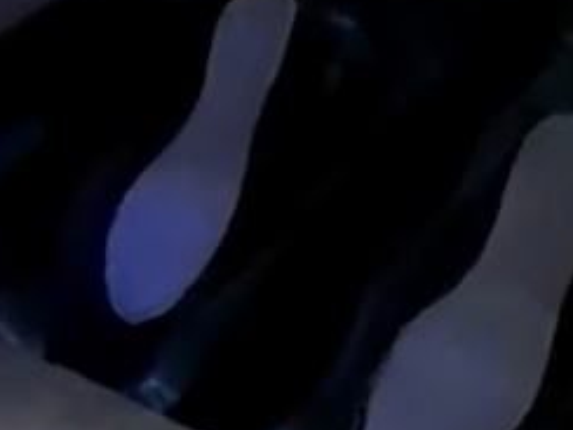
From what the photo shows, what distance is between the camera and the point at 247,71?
34.32 inches

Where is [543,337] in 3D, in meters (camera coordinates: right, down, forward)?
(0.135, 0.065, 0.757)

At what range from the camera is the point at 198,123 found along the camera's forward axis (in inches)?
33.97

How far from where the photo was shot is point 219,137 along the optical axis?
0.858 metres

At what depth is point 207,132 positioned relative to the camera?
0.860 meters

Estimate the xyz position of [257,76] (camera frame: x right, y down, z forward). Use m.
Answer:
(-0.018, -0.084, 0.872)

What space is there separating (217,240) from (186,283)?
0.106ft

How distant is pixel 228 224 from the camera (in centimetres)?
84.6

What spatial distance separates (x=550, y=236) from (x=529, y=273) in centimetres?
2.4

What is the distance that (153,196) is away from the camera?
0.853 m

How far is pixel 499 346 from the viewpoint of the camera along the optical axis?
758 mm

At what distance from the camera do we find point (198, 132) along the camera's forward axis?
86.0cm

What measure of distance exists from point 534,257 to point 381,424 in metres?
0.121

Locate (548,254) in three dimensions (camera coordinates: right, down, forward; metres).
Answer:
(0.139, 0.021, 0.766)

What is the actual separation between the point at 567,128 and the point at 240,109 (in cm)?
19.6

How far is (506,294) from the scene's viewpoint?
763 millimetres

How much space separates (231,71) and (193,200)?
8.5 centimetres

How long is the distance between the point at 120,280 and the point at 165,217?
0.046 m
